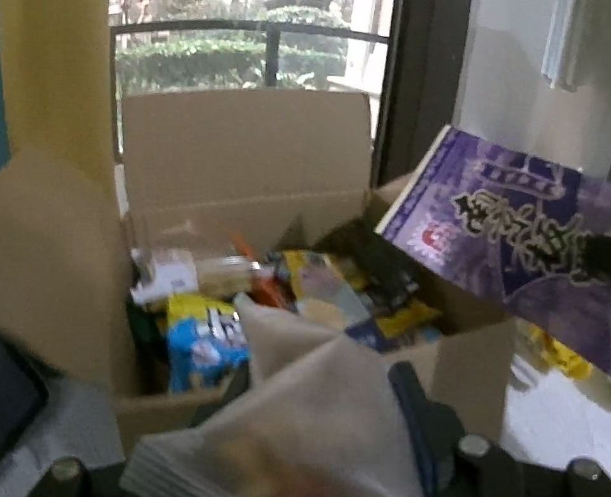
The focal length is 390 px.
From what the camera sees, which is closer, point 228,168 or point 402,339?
point 402,339

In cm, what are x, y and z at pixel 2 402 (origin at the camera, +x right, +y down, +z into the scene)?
(-24.9, 11.8, 22.2)

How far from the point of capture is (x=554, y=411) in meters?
0.312

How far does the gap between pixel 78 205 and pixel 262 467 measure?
0.886 ft

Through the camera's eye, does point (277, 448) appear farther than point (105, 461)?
No

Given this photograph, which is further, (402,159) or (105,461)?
(402,159)

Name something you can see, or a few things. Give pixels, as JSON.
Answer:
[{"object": "clear packet", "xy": [300, 474]}]

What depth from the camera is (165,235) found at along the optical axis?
0.365m

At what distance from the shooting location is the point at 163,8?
1.336m

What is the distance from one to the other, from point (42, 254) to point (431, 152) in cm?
26.1

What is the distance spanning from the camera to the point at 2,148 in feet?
0.699

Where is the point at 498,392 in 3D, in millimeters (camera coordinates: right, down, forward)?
(142, 104, 245)

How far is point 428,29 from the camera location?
364 mm

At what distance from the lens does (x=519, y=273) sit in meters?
0.188

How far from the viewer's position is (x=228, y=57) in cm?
158.1

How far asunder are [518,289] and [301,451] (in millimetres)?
163

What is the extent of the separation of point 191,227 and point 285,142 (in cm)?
12.7

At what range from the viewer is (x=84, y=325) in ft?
0.606
